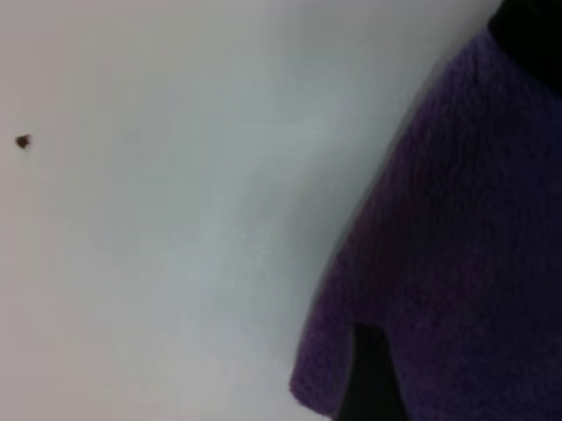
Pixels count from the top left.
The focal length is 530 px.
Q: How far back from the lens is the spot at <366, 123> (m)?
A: 0.150 m from the camera.
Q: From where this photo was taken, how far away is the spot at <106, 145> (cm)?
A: The spot at <106, 145> sits about 15.7 cm away.
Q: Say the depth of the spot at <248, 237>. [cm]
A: It's 16.2 cm away.
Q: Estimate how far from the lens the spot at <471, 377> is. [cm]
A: 15.5 cm from the camera.
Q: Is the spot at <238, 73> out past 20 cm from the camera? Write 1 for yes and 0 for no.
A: 0
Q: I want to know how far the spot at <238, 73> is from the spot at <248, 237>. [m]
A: Around 0.048 m.
